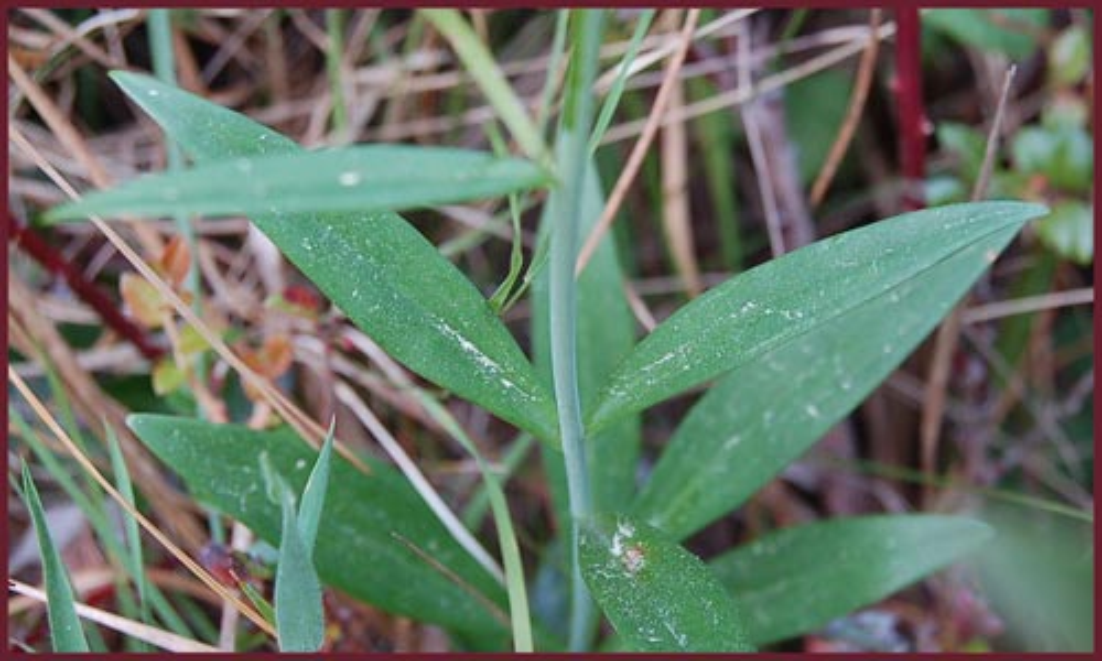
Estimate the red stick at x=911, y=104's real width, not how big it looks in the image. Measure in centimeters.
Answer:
0.5 cm.
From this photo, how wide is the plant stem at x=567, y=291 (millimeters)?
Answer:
4 mm.
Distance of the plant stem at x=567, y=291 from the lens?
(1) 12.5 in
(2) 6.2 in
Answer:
1
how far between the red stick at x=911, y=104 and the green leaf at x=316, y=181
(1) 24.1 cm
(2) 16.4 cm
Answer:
1
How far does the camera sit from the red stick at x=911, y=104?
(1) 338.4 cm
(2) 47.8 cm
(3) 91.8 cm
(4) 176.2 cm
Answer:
2
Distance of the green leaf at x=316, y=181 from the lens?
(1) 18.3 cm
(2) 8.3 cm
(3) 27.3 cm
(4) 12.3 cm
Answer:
3
